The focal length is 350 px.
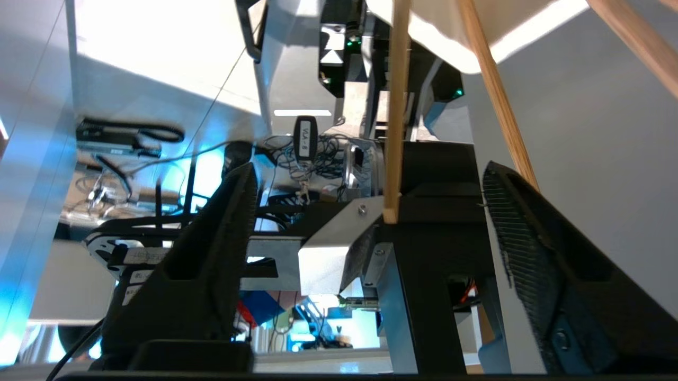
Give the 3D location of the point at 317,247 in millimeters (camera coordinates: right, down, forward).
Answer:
(-20, 54, 356)

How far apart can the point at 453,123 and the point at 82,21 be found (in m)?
0.882

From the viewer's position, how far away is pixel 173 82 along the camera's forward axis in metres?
0.995

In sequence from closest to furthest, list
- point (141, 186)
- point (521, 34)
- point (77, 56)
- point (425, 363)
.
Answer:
point (521, 34) < point (425, 363) < point (77, 56) < point (141, 186)

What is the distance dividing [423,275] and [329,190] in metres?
1.263

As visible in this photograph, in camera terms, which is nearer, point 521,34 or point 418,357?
point 521,34

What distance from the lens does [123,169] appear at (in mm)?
1471

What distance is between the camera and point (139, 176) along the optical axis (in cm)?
153.9

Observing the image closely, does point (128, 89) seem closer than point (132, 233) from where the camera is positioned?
No

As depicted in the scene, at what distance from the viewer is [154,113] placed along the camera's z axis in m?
1.119

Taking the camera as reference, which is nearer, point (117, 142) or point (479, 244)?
point (479, 244)

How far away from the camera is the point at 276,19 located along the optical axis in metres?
0.540

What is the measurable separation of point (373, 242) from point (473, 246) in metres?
0.106

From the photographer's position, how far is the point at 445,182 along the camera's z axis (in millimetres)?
425

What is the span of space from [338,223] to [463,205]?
14.4 cm

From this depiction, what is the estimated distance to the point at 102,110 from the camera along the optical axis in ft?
3.592

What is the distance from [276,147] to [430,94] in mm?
734

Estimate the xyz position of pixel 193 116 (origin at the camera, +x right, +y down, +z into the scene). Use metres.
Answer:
(-0.473, -0.259, 1.138)

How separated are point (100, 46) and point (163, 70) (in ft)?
0.481

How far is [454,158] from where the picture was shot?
0.454m

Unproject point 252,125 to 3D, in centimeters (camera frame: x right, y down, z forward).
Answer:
(-29.2, -23.9, 119.9)

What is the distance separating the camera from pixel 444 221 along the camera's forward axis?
375 mm

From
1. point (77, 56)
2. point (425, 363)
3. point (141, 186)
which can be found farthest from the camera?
point (141, 186)
